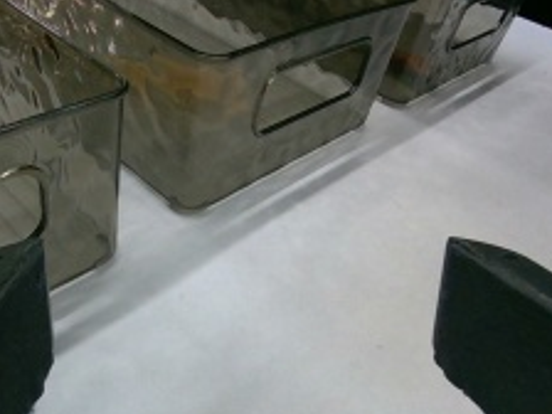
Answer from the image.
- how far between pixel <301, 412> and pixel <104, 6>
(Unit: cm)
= 17.3
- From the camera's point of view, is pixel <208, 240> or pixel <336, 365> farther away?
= pixel <208, 240>
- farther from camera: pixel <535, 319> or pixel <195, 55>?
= pixel <195, 55>
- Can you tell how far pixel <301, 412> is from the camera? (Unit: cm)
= 17.8
